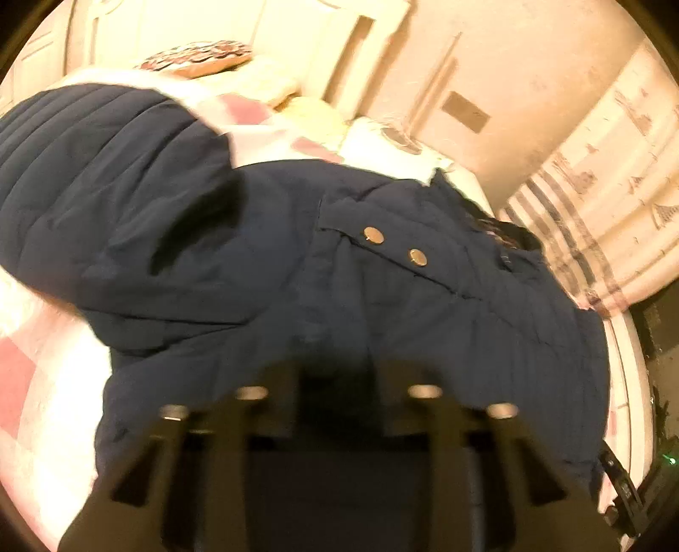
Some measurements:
I want to know how far the surface at x=263, y=108 is from the camera. [cm] The surface at x=263, y=108 sits about 23.4 centimeters away.
In three-dimensional space, how far apart are the surface at x=263, y=108 and the surface at x=411, y=277, in cm? Estimated: 23.7 centimeters.
Which is farther away in this picture, the surface at x=411, y=277 or the surface at x=311, y=108? the surface at x=311, y=108
Camera-wise, the surface at x=448, y=286 or the surface at x=182, y=374, which is closer? The nearer one is the surface at x=182, y=374.
Does the surface at x=487, y=164 appear closer to the camera than the surface at x=264, y=390 in this picture? No
